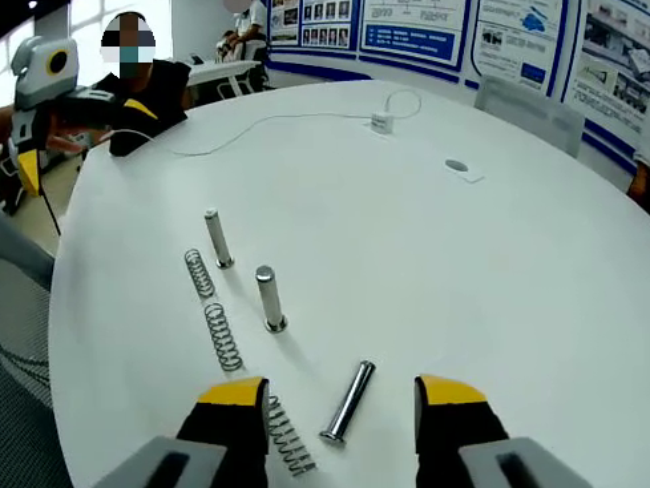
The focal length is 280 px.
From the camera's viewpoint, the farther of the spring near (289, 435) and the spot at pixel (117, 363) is the spot at pixel (117, 363).
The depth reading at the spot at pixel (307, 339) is 192 millimeters.
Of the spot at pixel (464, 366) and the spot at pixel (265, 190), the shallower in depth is the spot at pixel (464, 366).
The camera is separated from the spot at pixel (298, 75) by 3451 millimeters.
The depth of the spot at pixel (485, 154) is 469 millimeters.
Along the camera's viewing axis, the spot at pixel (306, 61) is 3180 millimeters out.
